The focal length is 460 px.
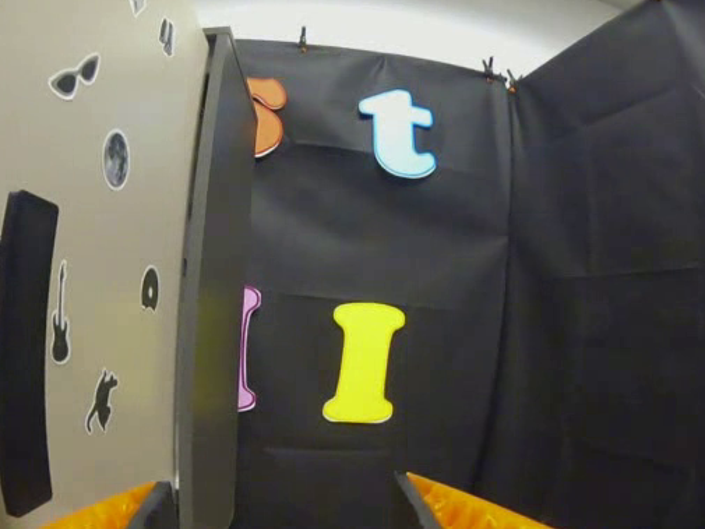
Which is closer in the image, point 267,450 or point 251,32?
point 267,450

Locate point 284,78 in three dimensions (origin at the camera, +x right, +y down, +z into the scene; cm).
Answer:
(-15.4, -52.9, 102.5)

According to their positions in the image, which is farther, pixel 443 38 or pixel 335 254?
pixel 443 38

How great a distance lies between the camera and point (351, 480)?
0.946 metres

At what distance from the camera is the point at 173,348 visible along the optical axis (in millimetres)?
415

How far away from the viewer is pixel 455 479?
0.994 metres

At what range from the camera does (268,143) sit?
99.1 cm

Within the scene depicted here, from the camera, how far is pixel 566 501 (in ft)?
2.386

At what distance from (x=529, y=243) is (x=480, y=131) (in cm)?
35.1

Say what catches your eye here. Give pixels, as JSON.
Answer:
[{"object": "black bar handle", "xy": [23, 353]}]

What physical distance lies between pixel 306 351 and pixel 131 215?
0.687 m

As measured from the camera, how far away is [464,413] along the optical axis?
1.010 meters

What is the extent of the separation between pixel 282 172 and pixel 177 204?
59.1cm

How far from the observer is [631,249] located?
2.408ft

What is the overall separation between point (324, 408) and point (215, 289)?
55.7cm

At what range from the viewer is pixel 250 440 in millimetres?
910

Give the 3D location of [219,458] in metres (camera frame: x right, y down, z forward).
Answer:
(-0.175, 0.307, 0.547)

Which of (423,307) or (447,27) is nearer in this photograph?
(423,307)
